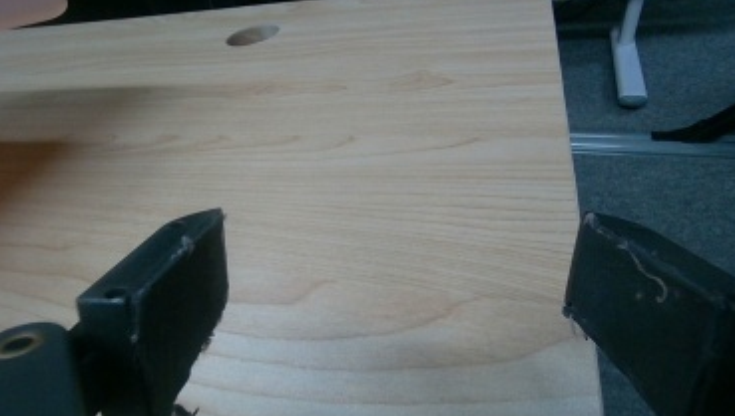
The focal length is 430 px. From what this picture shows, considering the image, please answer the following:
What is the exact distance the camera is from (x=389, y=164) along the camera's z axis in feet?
0.71

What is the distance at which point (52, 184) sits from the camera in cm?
25.1

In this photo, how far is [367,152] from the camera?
22.6 centimetres

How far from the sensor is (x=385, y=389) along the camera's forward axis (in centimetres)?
13.2

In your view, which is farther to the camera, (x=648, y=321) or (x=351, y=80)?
(x=351, y=80)

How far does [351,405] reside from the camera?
130 mm

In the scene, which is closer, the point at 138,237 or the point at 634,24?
the point at 138,237

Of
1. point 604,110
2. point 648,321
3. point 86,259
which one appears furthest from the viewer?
point 604,110

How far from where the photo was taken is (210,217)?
87 mm

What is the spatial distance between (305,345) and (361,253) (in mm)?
44

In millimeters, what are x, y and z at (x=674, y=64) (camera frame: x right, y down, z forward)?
(974, -456, 1404)

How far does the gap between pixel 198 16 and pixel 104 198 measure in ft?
1.02

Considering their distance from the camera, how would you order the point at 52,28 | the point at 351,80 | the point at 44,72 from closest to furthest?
the point at 351,80 → the point at 44,72 → the point at 52,28

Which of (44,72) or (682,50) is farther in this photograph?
(682,50)

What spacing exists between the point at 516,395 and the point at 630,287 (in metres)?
0.06

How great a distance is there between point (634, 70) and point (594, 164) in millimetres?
412

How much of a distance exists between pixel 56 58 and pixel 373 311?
46.4 centimetres

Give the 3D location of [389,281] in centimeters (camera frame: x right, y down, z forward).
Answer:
(0.8, 2.8, 16.2)

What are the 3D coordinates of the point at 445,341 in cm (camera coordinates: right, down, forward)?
(2.5, 4.4, 14.1)

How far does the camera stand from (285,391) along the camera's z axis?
0.14 m

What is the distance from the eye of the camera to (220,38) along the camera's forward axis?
1.299 feet

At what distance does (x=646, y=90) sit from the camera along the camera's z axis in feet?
4.34

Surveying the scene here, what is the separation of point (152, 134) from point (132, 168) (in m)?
0.04
